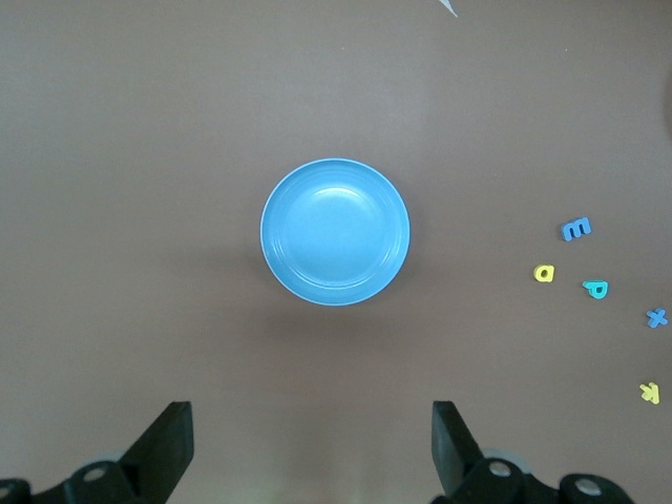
[INFO] width of the blue plate in scene: 8 inches.
